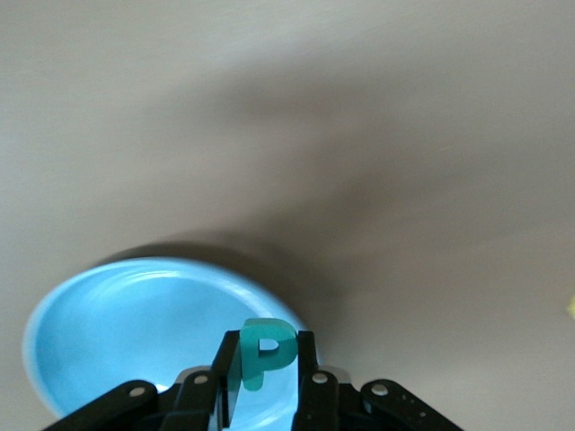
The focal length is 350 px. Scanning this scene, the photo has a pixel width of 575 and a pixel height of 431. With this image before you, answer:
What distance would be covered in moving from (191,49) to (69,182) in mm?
109

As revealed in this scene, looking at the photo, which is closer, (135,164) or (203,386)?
(203,386)

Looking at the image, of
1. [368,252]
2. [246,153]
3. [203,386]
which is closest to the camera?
[203,386]

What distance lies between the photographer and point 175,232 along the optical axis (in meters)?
0.22

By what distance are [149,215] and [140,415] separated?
134 millimetres

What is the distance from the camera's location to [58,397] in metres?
0.25

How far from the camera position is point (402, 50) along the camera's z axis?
175 millimetres

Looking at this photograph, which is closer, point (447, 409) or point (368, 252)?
point (368, 252)

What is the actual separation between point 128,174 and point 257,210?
7.9cm

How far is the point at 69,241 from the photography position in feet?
0.73

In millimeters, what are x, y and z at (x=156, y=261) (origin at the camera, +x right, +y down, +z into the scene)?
(-76, 24, 199)

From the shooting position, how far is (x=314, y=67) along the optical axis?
0.589ft

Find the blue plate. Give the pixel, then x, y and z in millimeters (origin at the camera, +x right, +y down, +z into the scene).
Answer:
(118, 333), at (-122, 81, 244)

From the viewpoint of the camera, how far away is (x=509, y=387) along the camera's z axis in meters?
0.27

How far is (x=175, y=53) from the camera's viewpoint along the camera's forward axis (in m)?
0.18

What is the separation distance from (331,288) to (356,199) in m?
0.07

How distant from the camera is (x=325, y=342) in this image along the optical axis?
25.5cm

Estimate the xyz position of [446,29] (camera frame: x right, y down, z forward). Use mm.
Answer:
(77, -94, 171)
